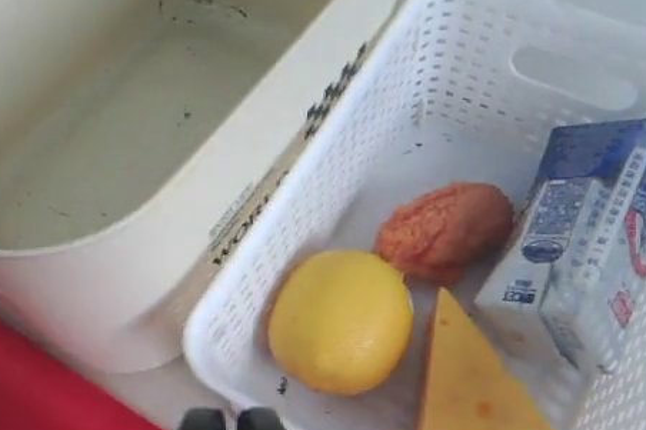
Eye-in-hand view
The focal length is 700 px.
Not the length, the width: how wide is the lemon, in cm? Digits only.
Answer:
5.5
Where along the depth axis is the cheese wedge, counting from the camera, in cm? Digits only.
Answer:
27.6
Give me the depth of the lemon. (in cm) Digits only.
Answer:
27.7
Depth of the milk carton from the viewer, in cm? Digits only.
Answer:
27.0
